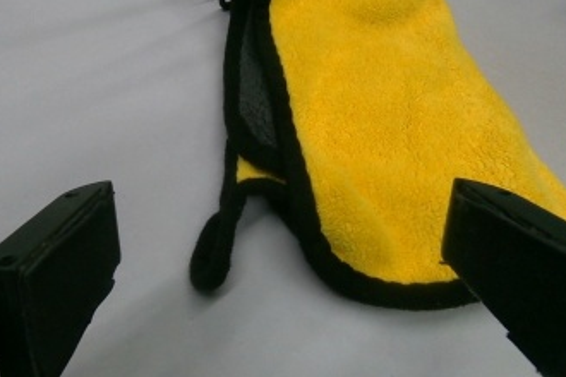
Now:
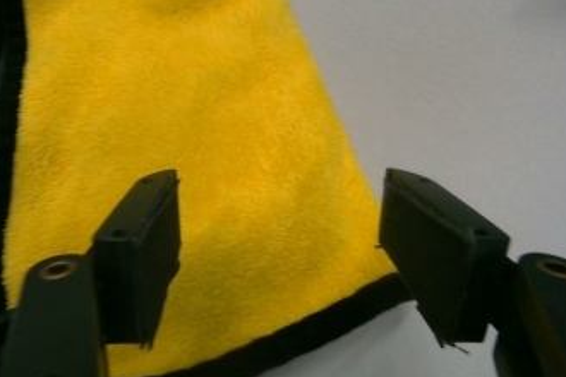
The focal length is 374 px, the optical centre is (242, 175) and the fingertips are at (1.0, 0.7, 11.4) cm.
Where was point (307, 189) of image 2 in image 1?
[519, 164]
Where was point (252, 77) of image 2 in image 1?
[444, 80]
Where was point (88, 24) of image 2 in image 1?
[312, 20]
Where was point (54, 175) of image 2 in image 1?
[310, 126]
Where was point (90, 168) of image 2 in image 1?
[336, 126]
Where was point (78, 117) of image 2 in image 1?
[317, 87]
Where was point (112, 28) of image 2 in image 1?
[328, 26]
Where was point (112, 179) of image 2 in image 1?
[357, 136]
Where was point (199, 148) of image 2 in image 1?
[419, 124]
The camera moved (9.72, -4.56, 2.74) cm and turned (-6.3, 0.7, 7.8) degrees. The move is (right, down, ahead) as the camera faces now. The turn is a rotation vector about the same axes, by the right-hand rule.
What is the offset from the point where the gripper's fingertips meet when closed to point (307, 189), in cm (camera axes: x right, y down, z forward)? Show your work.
In image 1: (519, 164)
Lens distortion: small
With the camera's turn undone = (519, 164) rotated by (6.3, -0.7, -7.8) degrees = (509, 85)
Shift in x = 509 - 307 = 202 px
Pixels from centre = 509 - 242 = 267 px
Depth = (focal length * move right - pixels from centre * move ahead) / shift = (374 * 9.72 - 267 * 2.74) / 202 = (3635.28 - 731.58) / 202 = 2903.7 / 202 = 14.4 cm
Right of the camera = (x - centre x) * depth / focal length = (307 - 242) * 14.4 / 374 = 2.5 cm
Down from the camera = (y - centre y) * depth / focal length = (189 - 175) * 14.4 / 374 = 0.5 cm
From the fingertips = (right, down, depth) - fingertips = (2.5, 0.5, 14.4) - (1.0, 0.7, 11.4) = (1.5, -0.2, 3.0) cm
Would closing now pinch that exact spot? no
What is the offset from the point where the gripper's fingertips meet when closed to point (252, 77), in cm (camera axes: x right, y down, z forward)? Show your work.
In image 1: (444, 80)
Lens distortion: small
With the camera's turn undone = (444, 80) rotated by (6.3, -0.7, -7.8) degrees = (428, 8)
Shift in x = 428 - 252 = 176 px
Pixels from centre = 428 - 242 = 186 px
Depth = (focal length * move right - pixels from centre * move ahead) / shift = (374 * 9.72 - 186 * 2.74) / 176 = (3635.28 - 509.64) / 176 = 3125.64 / 176 = 17.8 cm
Right of the camera = (x - centre x) * depth / focal length = (252 - 242) * 17.8 / 374 = 0.5 cm
Down from the camera = (y - centre y) * depth / focal length = (77 - 175) * 17.8 / 374 = -4.7 cm
From the fingertips = (right, down, depth) - fingertips = (0.5, -4.7, 17.8) - (1.0, 0.7, 11.4) = (-0.5, -5.4, 6.4) cm
Would closing now pinch that exact spot? no
